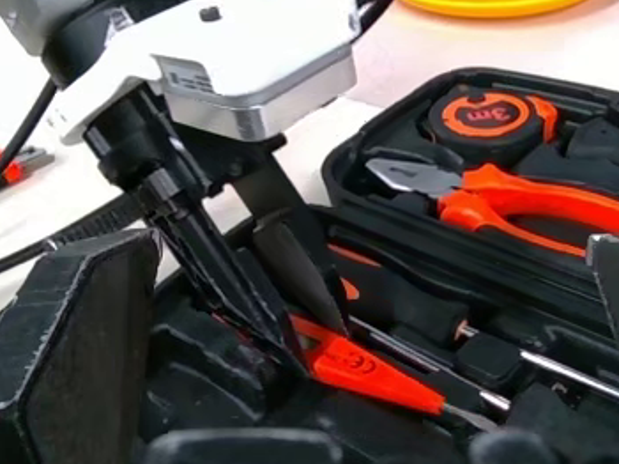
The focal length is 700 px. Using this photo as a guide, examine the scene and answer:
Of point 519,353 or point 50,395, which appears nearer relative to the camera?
point 50,395

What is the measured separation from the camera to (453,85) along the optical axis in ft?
1.226

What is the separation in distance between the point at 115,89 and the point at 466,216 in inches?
5.98

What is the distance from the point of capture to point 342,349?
244 mm

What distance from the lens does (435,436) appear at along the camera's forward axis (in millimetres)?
221

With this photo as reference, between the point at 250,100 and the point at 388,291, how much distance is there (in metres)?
0.121

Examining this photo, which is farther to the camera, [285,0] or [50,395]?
[285,0]

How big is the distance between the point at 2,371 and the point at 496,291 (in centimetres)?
21.3

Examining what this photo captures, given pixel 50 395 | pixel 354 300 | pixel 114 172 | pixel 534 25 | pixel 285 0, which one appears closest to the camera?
pixel 50 395

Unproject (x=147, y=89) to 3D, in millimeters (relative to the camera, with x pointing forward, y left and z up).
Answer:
(206, 47, 42)

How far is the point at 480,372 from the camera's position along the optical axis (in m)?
0.230

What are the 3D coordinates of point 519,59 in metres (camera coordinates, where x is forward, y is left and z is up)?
(0.431, -0.131, 0.107)

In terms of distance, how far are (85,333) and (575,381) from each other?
0.189m

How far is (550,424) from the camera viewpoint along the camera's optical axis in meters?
0.211

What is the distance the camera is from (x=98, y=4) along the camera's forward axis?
205 millimetres

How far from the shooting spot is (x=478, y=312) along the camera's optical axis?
252 mm

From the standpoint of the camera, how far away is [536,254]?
25.5cm

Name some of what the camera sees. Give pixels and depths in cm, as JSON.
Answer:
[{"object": "tester", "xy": [363, 369], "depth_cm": 23.6}, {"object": "tape measure", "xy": [487, 116], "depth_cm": 33.9}]
